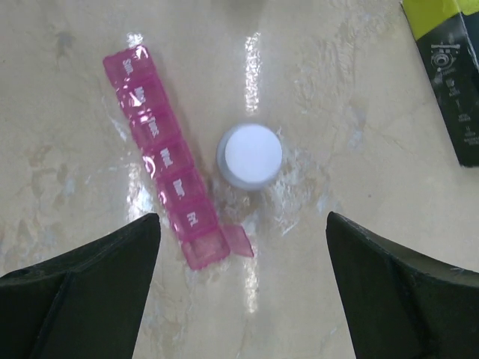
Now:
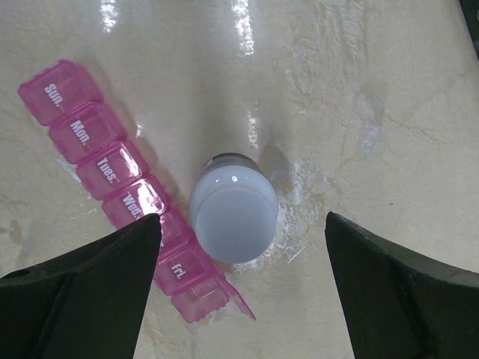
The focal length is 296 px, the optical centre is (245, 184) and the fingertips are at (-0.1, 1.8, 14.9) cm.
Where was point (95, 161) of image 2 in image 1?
[146, 119]
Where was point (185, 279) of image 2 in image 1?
[197, 228]
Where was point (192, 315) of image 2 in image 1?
[197, 266]
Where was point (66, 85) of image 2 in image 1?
[138, 61]
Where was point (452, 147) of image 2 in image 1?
[417, 157]
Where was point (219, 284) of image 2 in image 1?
[224, 238]
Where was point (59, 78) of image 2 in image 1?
[134, 56]
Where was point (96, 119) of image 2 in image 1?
[154, 88]
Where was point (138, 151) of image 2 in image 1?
[177, 120]
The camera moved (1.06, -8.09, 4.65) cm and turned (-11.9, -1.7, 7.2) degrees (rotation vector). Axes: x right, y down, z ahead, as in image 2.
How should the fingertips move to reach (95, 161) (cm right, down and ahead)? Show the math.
Match in image 1: (146, 119)
Lens distortion: small
With the camera's turn undone = (146, 119) rotated by (11.9, 1.7, -7.2) degrees = (138, 65)
Disparity in y = 65 - 161 = -96 px
Pixels from centre = 65 - 184 = -119 px
Depth = (focal length · move down - pixels from centre · move ahead) / disparity = (296 · (-8.09) - (-119) · 4.65) / (-96) = (-2394.64 - (-553.35)) / (-96) = -1841.29 / (-96) = 19.2 cm
Right of the camera = (x - centre x) · depth / focal length = (95 - 245) · 19.2 / 296 = -9.7 cm
Down from the camera = (y - centre y) · depth / focal length = (161 - 184) · 19.2 / 296 = -1.5 cm
From the fingertips = (right, down, depth) - fingertips = (-9.7, -1.5, 19.2) - (-0.1, 1.8, 14.9) = (-9.6, -3.3, 4.3) cm
Between the fingers? no
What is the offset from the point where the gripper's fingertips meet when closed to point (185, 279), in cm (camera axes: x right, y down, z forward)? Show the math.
Match in image 1: (197, 228)
Lens distortion: small
With the camera's turn undone = (197, 228) rotated by (11.9, 1.7, -7.2) degrees = (208, 171)
Disparity in y = 171 - 279 = -108 px
Pixels from centre = 171 - 184 = -13 px
Depth = (focal length · move down - pixels from centre · move ahead) / disparity = (296 · (-8.09) - (-13) · 4.65) / (-108) = (-2394.64 - (-60.45)) / (-108) = -2334.19 / (-108) = 21.6 cm
Right of the camera = (x - centre x) · depth / focal length = (185 - 245) · 21.6 / 296 = -4.4 cm
Down from the camera = (y - centre y) · depth / focal length = (279 - 184) · 21.6 / 296 = 6.9 cm
From the fingertips = (right, down, depth) - fingertips = (-4.4, 6.9, 21.6) - (-0.1, 1.8, 14.9) = (-4.3, 5.1, 6.7) cm
Between the fingers? no
